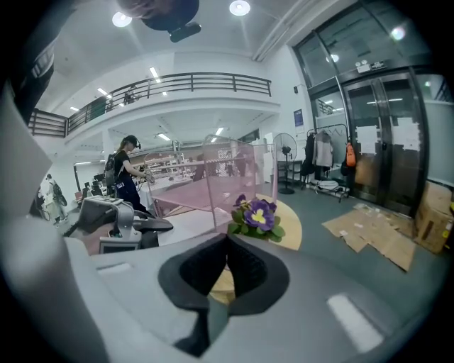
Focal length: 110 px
Determine whether the purple flower at pixel column 260, row 217 is wider than 80 mm.
no
What's the depth of the purple flower at pixel column 260, row 217 in this frame, in mm? Reply in plain English.
That's 196 mm.
